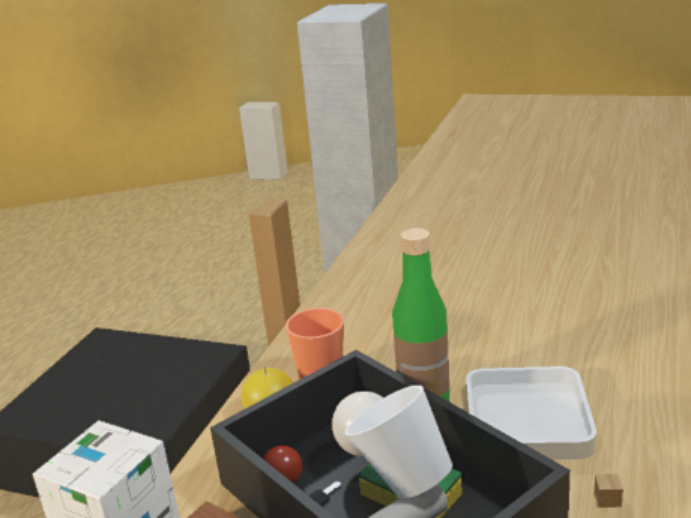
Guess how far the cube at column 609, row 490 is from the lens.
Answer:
Around 80.9 centimetres.
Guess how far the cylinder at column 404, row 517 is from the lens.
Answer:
Around 74.6 centimetres.
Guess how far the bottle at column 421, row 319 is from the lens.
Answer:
Around 88.9 centimetres.
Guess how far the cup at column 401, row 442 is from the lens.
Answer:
Around 73.9 centimetres.
